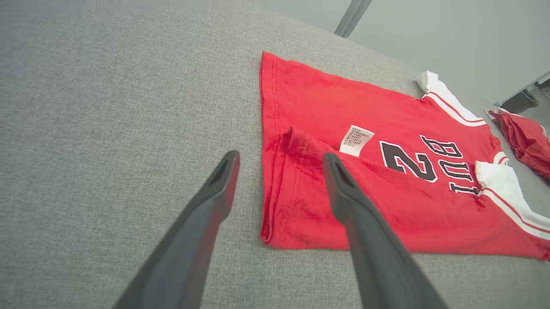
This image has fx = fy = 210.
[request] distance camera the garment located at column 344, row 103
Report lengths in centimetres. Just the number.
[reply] 26.3
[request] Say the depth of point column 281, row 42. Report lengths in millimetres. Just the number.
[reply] 300
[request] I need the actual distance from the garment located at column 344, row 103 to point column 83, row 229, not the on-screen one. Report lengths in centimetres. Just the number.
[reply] 27.2
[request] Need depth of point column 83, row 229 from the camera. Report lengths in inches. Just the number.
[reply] 5.2
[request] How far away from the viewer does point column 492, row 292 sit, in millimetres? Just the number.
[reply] 216
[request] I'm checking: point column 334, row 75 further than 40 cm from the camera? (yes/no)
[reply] No.
